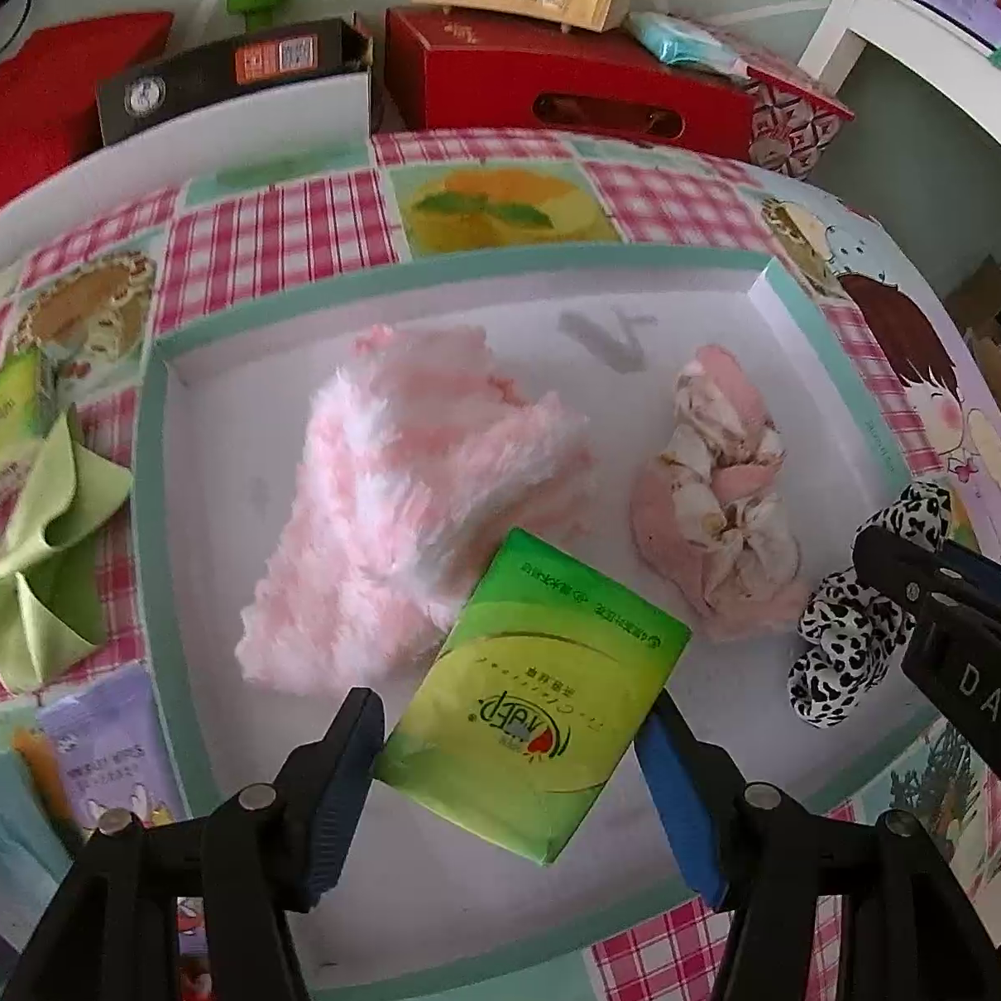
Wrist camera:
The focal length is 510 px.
In the depth comparison of the cloth at (854, 629) and the green packet at (550, 670), the closer one is the green packet.
Side to side, the width of the green packet at (550, 670) is about 1.7 in.
Going straight from the cloth at (854, 629) to the green packet at (550, 670) covers 4.4 in.
